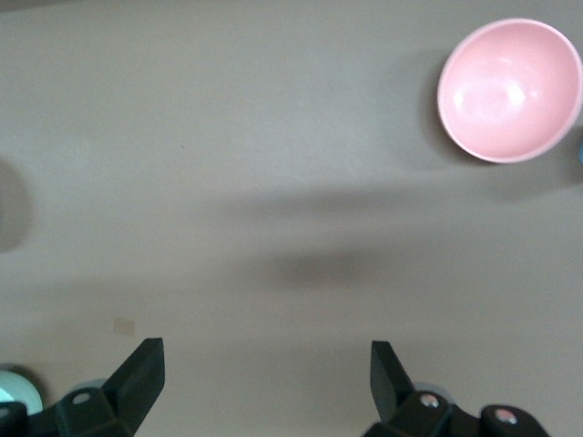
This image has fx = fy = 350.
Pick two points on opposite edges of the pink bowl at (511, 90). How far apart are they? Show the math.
Physical span ≈ 13.8 cm
Edges: (510, 19), (510, 162)
Apparent span = 162 − 19 = 143 px
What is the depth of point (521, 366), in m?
0.44
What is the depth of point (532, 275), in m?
0.42
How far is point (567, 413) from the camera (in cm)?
44.7
